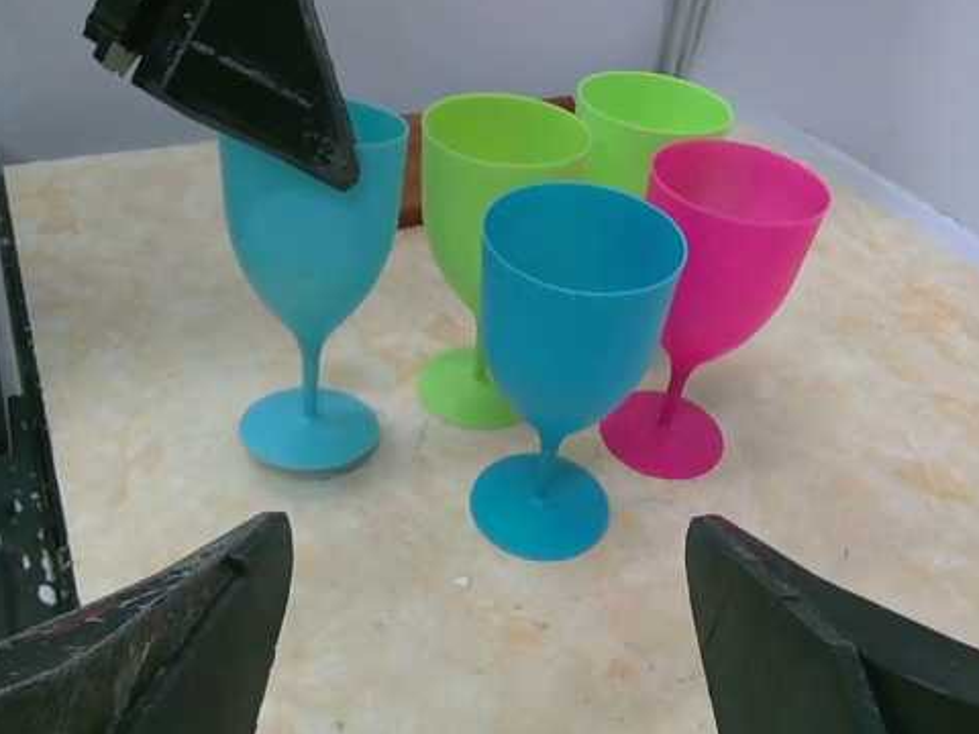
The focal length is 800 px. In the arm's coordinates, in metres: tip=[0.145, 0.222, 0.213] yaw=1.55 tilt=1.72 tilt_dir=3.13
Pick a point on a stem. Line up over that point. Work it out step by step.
Stem: pixel (680, 374)
Where the gripper would land: below the picture
Gap right in the picture ≈ 0.118 m
Gap up in the picture ≈ 0.246 m
Picture right, in the arm's axes = (cos(yaw), sin(yaw)) = (cos(1.55), sin(1.55)) = (0.021, 1.000)
Picture up, in the arm's axes = (-sin(yaw), cos(yaw)) = (-1.000, 0.021)
Move = gap right · picture right + gap up · picture up = 0.118 · (0.021, 1.000) + 0.246 · (-1.000, 0.021) = (-0.244, 0.123) m
Goal = tip + move = (0.145, 0.222) + (-0.244, 0.123) = (-0.099, 0.345) m
Distance to move = √((-0.244)² + 0.123²) = 0.273 m
Lined up before the move (within 0.02 m)? 0.273 ≥ 0.02, so no
